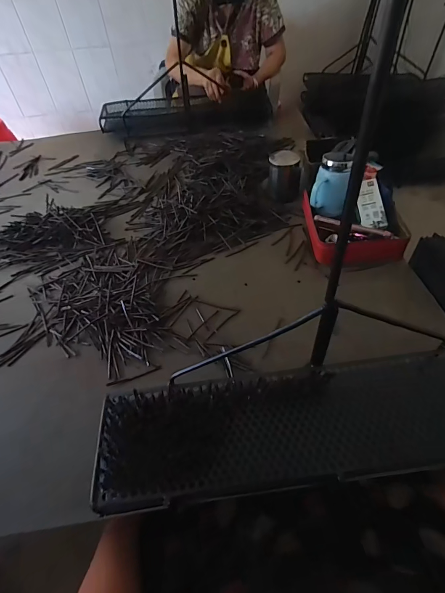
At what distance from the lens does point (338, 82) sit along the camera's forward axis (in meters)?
1.676

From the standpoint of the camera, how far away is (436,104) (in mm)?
1475

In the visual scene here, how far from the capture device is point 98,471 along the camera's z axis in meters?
0.405

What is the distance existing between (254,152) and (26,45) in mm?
1405

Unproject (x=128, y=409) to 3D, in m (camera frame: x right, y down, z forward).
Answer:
(-0.131, 0.157, 0.444)

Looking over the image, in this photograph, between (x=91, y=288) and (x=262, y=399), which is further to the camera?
(x=91, y=288)

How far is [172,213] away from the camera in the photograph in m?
0.812

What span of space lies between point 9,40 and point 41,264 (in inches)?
58.33

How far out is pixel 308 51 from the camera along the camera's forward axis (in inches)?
63.40

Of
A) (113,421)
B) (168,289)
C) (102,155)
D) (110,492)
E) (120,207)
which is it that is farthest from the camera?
(102,155)

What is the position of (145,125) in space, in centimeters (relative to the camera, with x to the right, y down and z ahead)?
(-26.5, -59.2, 110.5)

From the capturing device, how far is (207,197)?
0.824m

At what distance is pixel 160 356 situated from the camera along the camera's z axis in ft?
1.964

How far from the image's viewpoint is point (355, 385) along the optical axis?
57.2 centimetres

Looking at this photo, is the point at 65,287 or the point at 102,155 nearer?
the point at 65,287

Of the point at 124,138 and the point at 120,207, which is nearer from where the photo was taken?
the point at 120,207

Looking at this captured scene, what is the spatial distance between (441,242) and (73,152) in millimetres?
1129

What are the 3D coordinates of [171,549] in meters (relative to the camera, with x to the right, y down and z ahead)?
(-0.074, 0.365, 0.462)

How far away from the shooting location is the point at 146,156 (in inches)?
41.68

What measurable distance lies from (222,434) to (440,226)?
1.687 metres

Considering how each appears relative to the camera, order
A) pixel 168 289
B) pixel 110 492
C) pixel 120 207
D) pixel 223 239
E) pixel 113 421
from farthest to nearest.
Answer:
pixel 120 207 → pixel 223 239 → pixel 168 289 → pixel 113 421 → pixel 110 492

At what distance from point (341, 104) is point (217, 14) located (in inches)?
35.51

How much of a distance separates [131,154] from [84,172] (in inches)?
6.60
